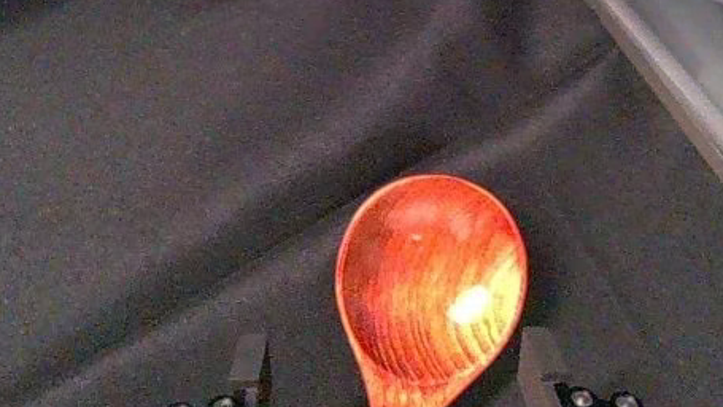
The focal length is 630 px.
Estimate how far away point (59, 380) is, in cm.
22.1
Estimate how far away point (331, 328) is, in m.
0.222
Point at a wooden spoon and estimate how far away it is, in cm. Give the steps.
Location: (434, 258)
Edge pixels: (349, 338), (522, 306)
Apparent size = √((522 − 349)² + (338 − 306)²) = 176 px
True size ≈ 5.7 cm
Distance = focal length × true size / apparent size = 630 × 5.7 / 176 = 20.4 cm
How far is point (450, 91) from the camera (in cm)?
25.6
